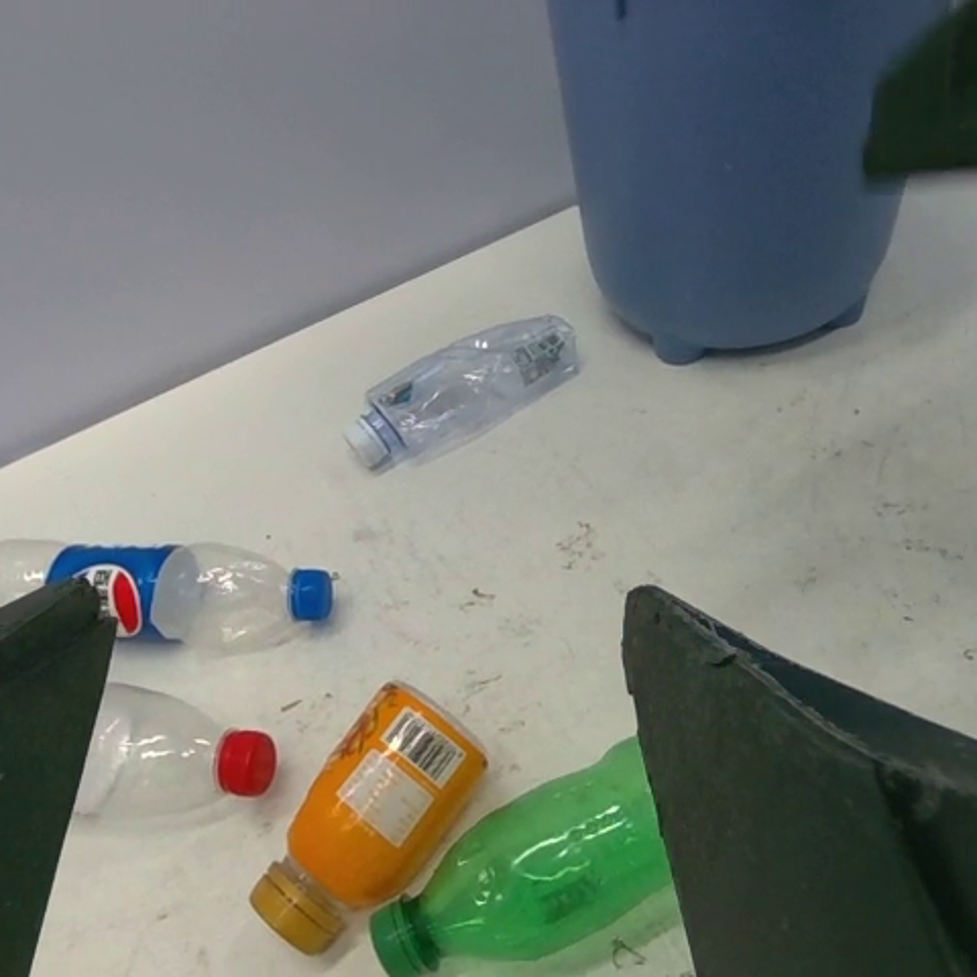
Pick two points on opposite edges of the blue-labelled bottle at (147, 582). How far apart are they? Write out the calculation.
Physical span ≈ 5.4 cm
Edge pixels: (142, 637), (152, 546)
Span in the image = √((152 - 142)² + (637 - 546)²) = 92 px
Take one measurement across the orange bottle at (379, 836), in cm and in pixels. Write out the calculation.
Physical span ≈ 6.0 cm
Edge pixels: (312, 786), (421, 868)
Span in the image = √((421 - 312)² + (868 - 786)²) = 136 px
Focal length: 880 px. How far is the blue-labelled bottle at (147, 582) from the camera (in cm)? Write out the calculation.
Depth = focal length × physical span / span in the image = 880 × 5.4 / 92 = 51.7 cm
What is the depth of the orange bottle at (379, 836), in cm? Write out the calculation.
Depth = focal length × physical span / span in the image = 880 × 6.0 / 136 = 38.8 cm
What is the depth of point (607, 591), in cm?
50.2
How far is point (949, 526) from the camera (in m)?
0.480
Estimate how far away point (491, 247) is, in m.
0.793
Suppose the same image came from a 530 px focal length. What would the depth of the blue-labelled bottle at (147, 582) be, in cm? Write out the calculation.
Depth = focal length × physical span / span in the image = 530 × 5.4 / 92 = 31.1 cm
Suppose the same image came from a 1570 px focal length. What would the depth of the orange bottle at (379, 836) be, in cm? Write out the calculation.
Depth = focal length × physical span / span in the image = 1570 × 6.0 / 136 = 69.3 cm
